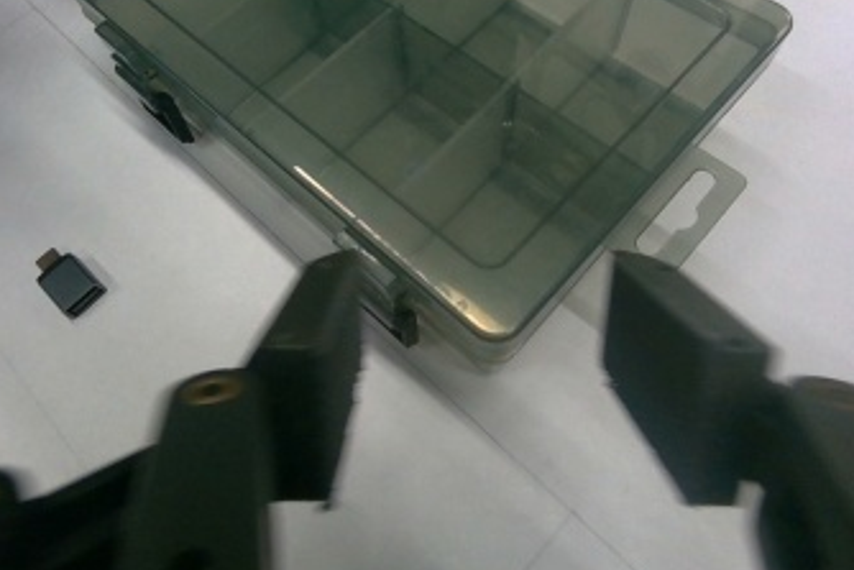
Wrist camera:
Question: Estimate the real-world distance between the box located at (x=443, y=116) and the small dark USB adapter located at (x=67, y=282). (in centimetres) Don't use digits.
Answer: Fourteen centimetres.

